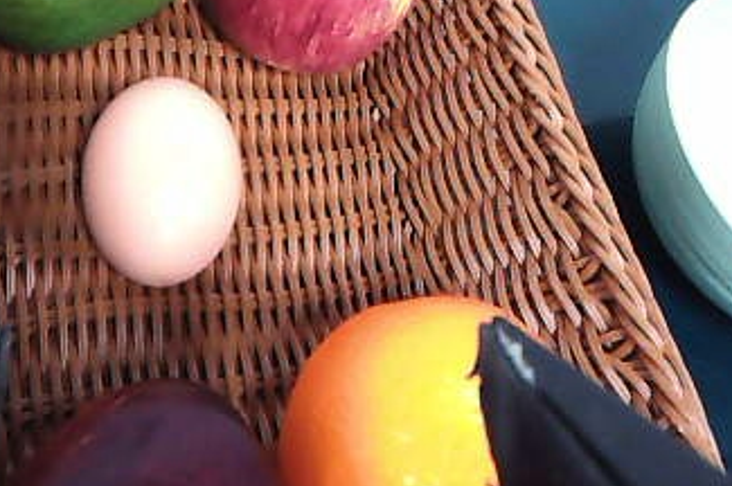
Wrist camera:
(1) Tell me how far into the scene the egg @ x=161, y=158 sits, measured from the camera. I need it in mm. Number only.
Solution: 271
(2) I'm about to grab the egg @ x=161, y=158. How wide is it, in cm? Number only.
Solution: 4
